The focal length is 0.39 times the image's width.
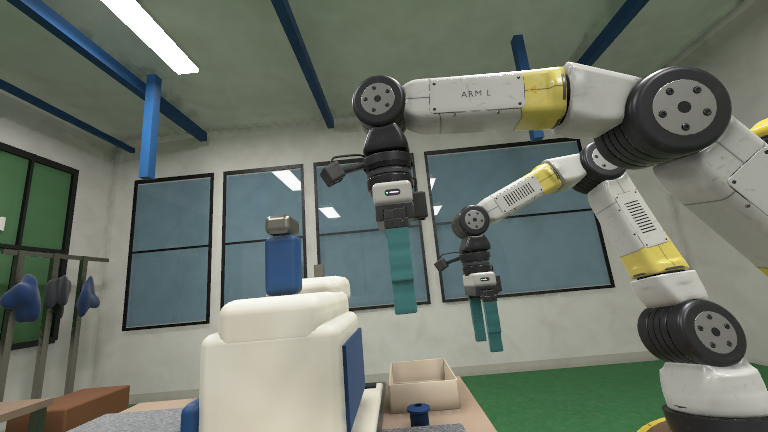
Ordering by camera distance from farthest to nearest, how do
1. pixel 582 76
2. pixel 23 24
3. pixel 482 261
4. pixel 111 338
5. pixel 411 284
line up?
pixel 111 338 > pixel 23 24 > pixel 482 261 > pixel 582 76 > pixel 411 284

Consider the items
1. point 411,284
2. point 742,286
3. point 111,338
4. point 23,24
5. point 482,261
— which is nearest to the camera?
point 411,284

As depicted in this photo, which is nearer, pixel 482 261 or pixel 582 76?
pixel 582 76

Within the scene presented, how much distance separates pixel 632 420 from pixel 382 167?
135.21 inches

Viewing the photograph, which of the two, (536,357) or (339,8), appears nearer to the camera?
(339,8)

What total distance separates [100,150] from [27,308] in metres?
2.572

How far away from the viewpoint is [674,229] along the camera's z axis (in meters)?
4.444

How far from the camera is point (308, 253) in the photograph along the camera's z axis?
459.0 cm

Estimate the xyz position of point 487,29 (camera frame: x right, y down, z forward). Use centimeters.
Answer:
(114.4, -206.1, 350.3)

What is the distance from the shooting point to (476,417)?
1076 millimetres

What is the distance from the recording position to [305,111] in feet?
15.632

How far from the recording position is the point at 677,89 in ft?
1.164

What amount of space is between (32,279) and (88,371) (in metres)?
1.785

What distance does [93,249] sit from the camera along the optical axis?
14.909 feet

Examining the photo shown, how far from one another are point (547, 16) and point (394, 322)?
159.43 inches

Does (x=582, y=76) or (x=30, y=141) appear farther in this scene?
(x=30, y=141)

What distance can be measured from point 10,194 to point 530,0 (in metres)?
6.046

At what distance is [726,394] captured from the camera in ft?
1.792

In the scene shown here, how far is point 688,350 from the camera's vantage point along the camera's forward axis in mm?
589

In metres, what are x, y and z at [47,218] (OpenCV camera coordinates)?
(-4.214, 0.031, 3.971)

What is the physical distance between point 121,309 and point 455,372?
4762 mm

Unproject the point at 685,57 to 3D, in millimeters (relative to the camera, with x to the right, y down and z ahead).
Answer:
(3924, -2063, 4127)

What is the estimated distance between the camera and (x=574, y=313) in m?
4.264
